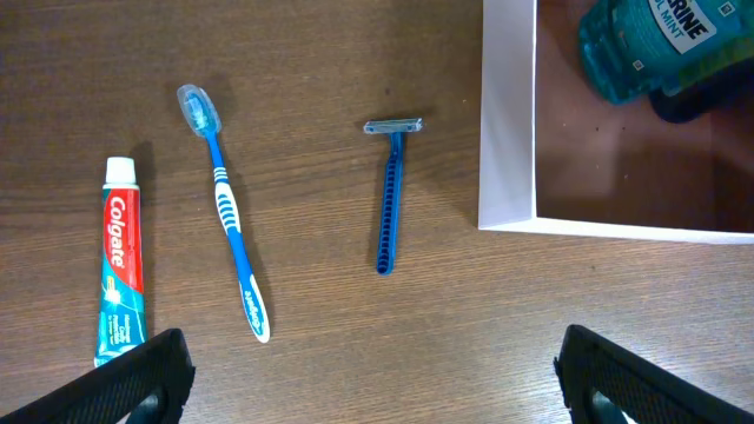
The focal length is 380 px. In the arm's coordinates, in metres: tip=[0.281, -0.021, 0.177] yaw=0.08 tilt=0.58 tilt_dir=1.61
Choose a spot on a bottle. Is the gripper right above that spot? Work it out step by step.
Bottle: at (645, 37)
Where the gripper would land: (368, 291)
Error right in the image ≈ 0.177 m
Error up in the image ≈ 0.167 m
Image right, in the arm's axes = (cos(yaw), sin(yaw)) = (cos(0.08), sin(0.08)) = (0.997, 0.080)
Image up, in the arm's axes = (-sin(yaw), cos(yaw)) = (-0.080, 0.997)
Move = error right × image right + error up × image up = 0.177 × (0.997, 0.080) + 0.167 × (-0.080, 0.997) = (0.163, 0.181) m
Target = tip + move = (0.281, -0.021) + (0.163, 0.181) = (0.444, 0.160) m
Length of the move = √(0.163² + 0.181²) = 0.244 m
Lined up (within 0.02 m)? 0.244 ≥ 0.02, so no
